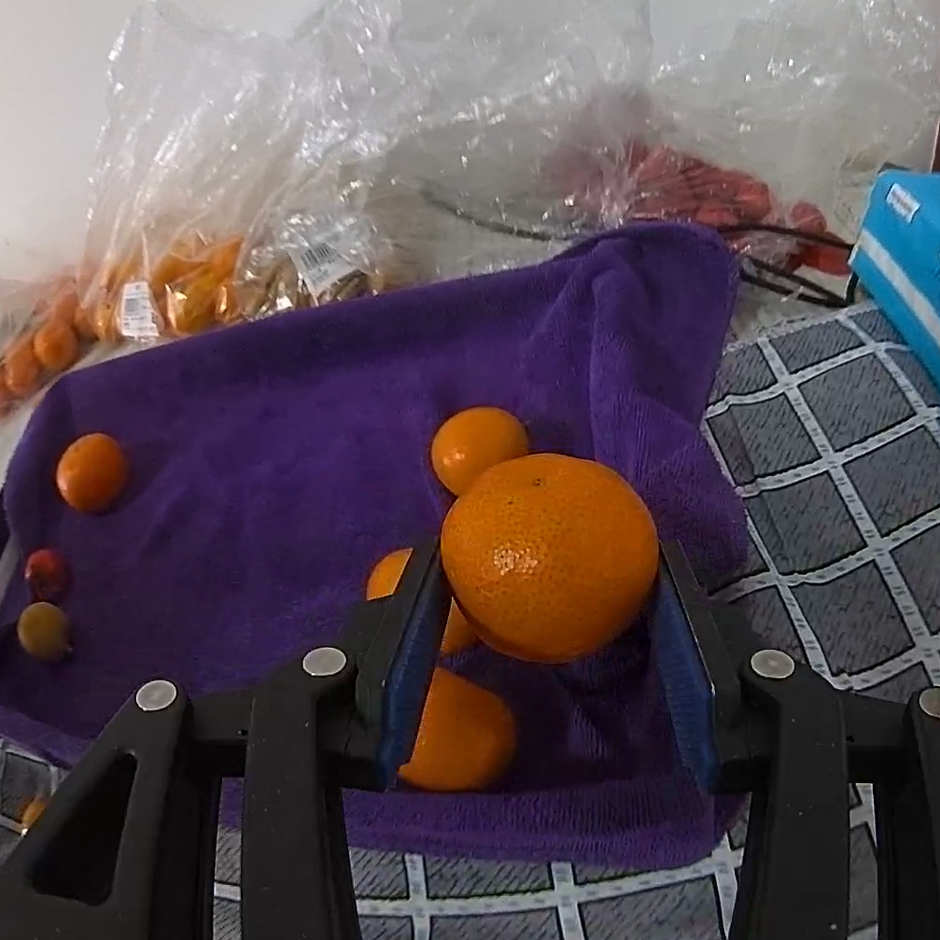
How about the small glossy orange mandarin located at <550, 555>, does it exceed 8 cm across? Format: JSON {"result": false}
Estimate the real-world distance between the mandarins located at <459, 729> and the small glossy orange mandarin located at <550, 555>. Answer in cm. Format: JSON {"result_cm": 5.6}
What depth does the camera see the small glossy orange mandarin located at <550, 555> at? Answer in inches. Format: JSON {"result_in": 4.0}
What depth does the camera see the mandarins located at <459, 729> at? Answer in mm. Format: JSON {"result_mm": 119}
